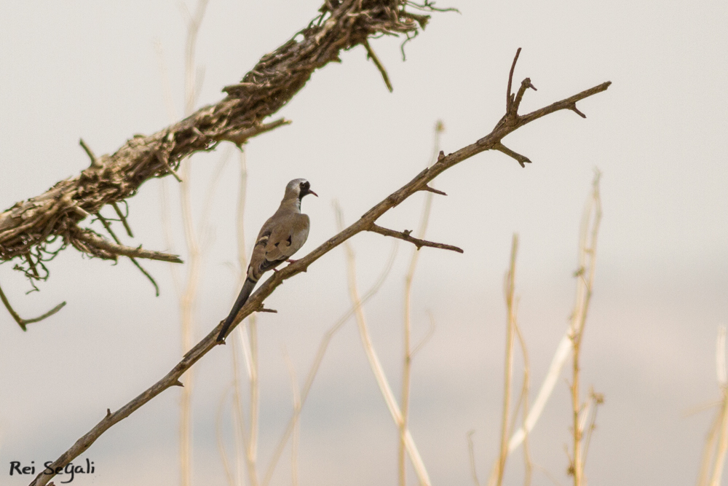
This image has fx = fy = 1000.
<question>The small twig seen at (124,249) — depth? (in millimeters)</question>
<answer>1245 millimeters</answer>
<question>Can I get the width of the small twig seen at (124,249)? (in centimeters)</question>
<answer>1.1 centimeters</answer>
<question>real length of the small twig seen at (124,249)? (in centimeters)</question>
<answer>14.0 centimeters</answer>
